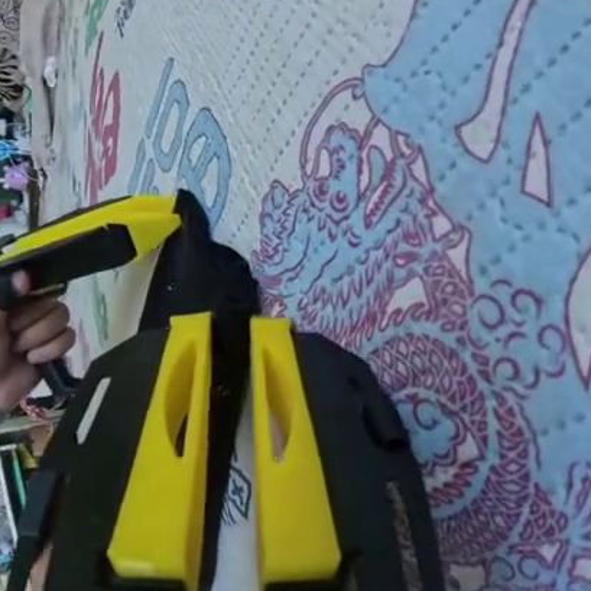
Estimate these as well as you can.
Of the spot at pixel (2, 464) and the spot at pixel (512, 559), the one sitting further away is the spot at pixel (2, 464).
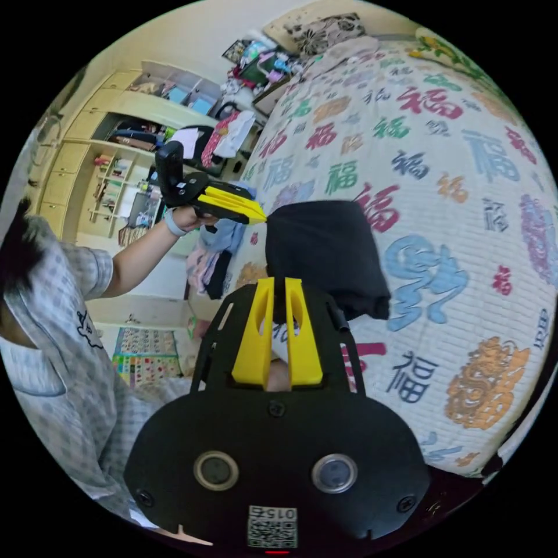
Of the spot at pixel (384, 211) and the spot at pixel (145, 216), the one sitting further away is the spot at pixel (145, 216).
